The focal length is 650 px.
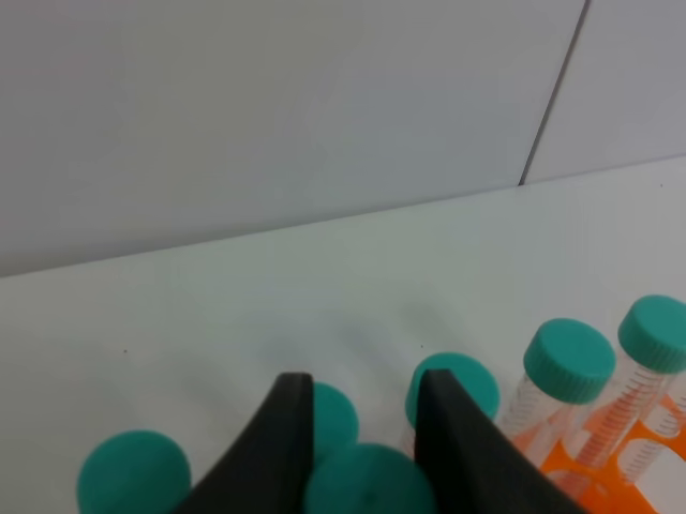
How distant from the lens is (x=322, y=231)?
431mm

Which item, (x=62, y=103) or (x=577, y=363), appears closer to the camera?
(x=577, y=363)

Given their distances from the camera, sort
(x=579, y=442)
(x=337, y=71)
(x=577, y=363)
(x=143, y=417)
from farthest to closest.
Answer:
1. (x=337, y=71)
2. (x=143, y=417)
3. (x=579, y=442)
4. (x=577, y=363)

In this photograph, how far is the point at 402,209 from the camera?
0.466 metres

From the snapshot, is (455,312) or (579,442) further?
(455,312)

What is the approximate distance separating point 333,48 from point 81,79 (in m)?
0.130

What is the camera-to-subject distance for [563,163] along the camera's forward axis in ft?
1.689

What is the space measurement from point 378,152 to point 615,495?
0.247m

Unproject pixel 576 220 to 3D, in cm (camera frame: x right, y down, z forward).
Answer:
(16.9, -3.1, 48.7)

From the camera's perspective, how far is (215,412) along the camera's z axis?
0.307 meters

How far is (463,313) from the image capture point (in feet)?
1.272

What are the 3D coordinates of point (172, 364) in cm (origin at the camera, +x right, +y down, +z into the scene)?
(-8.9, 5.2, 32.6)

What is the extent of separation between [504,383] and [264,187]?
0.182 meters

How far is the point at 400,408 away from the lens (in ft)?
1.066

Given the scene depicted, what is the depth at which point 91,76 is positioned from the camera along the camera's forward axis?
307 millimetres

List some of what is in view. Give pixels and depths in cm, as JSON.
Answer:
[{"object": "test tube", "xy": [370, 483], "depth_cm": 10.2}]

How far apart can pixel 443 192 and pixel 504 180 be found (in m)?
0.055

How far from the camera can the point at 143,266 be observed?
380mm
